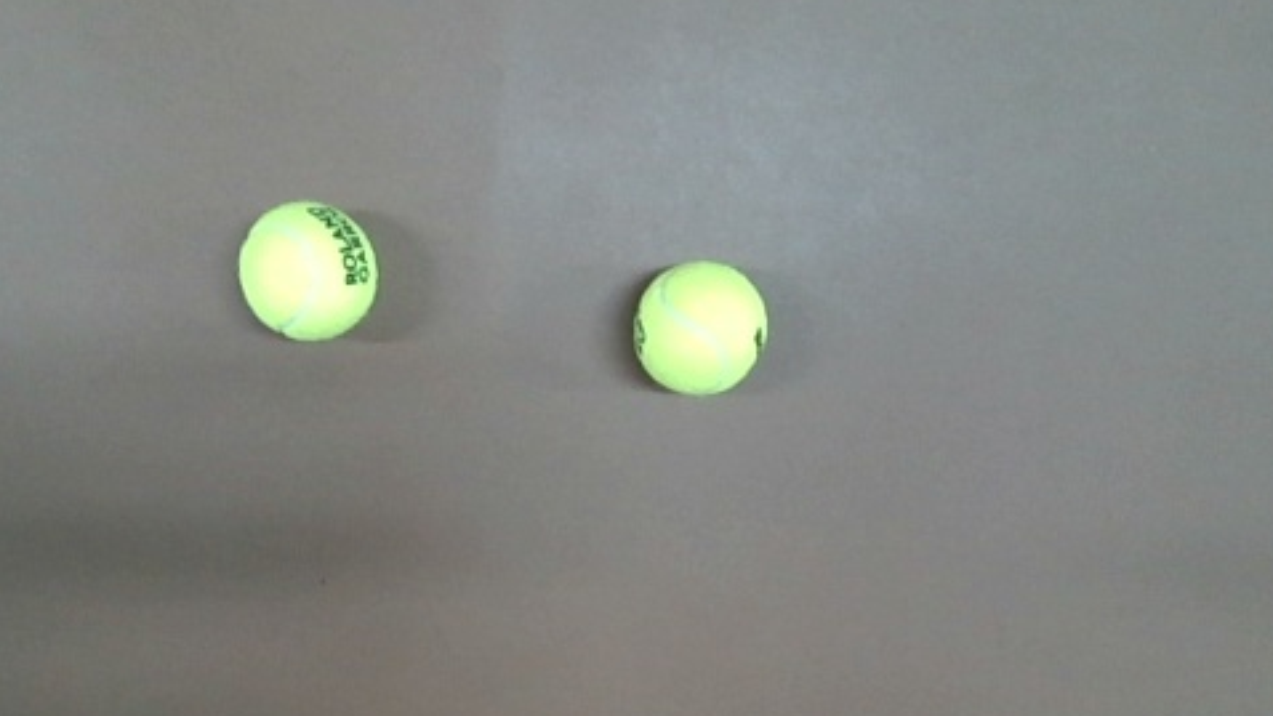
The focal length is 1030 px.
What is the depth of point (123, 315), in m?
0.56
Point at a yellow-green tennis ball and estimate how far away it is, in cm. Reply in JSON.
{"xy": [307, 259], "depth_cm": 48.9}
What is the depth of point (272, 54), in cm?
52.5
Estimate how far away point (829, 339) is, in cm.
57.0
